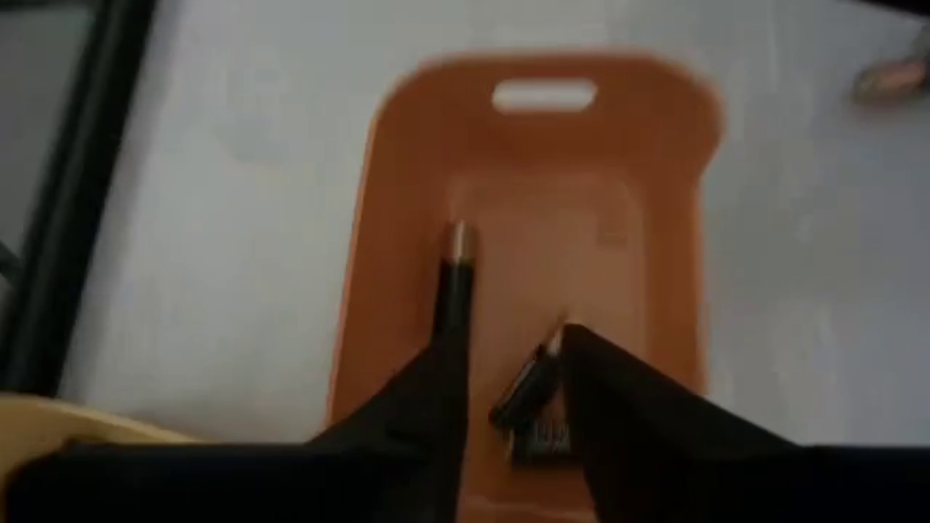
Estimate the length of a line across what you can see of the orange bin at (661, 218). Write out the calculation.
Real size ≈ 10.2 cm
Opposite edges: (346, 276), (702, 297)
Size in pixels = √((702 − 346)² + (297 − 276)²) = 357 px
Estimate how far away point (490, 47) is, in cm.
20.8
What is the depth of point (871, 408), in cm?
15.5
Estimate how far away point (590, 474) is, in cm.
8.7
